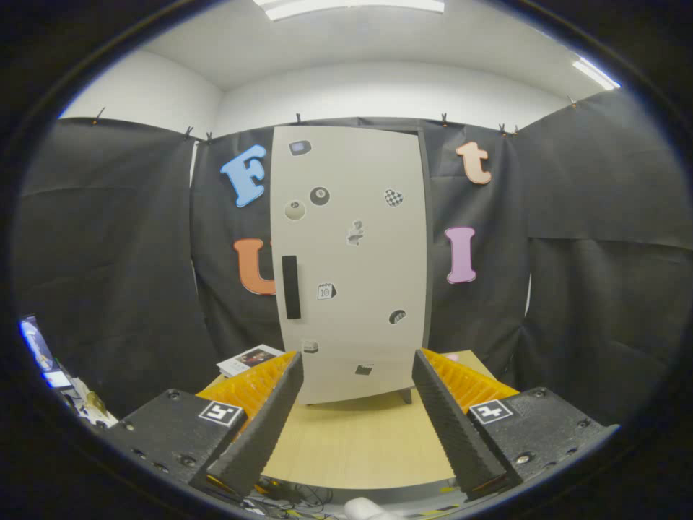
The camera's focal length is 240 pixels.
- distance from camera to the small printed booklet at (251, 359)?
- Roughly 79.9 cm.
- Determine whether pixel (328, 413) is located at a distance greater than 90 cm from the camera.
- No.
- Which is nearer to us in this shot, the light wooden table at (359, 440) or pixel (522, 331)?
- The light wooden table at (359, 440).
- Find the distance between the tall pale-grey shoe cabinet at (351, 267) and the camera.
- Roughly 49.7 cm.
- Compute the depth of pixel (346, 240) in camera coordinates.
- Roughly 49.0 cm.
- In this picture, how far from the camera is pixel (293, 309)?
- Roughly 46.7 cm.
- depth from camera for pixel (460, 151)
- Roughly 100.0 cm.
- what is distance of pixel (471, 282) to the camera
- Roughly 106.2 cm.
